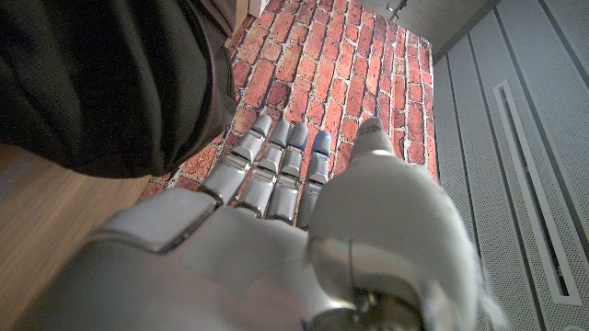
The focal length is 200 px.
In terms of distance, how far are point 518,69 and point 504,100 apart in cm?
20.7

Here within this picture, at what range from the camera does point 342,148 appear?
2.275ft

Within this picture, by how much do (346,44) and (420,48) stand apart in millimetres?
482

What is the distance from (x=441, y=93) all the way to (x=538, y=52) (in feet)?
1.965

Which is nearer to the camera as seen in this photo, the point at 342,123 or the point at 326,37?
the point at 342,123

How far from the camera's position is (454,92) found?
171.2 centimetres

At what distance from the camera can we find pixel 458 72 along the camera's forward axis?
1750mm

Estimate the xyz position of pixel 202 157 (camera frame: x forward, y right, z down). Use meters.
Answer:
(0.538, -0.254, -0.037)

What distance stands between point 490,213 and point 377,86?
101.6cm

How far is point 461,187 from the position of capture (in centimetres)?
136.8

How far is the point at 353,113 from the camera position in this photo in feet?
2.454

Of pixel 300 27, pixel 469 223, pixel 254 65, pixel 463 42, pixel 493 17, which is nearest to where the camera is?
pixel 254 65

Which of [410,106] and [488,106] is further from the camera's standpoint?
[488,106]

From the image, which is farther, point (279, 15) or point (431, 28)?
point (431, 28)

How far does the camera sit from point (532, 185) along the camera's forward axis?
1062 millimetres

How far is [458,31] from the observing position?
1858mm

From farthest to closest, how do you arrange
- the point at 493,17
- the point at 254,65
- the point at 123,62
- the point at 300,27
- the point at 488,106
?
the point at 493,17 → the point at 488,106 → the point at 300,27 → the point at 254,65 → the point at 123,62

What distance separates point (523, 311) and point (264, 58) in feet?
4.925

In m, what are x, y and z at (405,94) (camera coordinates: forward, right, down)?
(0.868, 0.454, -0.308)

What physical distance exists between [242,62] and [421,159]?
0.702 m

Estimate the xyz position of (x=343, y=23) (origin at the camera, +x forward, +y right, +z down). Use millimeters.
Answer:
(885, 196, -597)

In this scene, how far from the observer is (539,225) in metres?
0.985

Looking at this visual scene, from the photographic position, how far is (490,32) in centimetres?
161.5
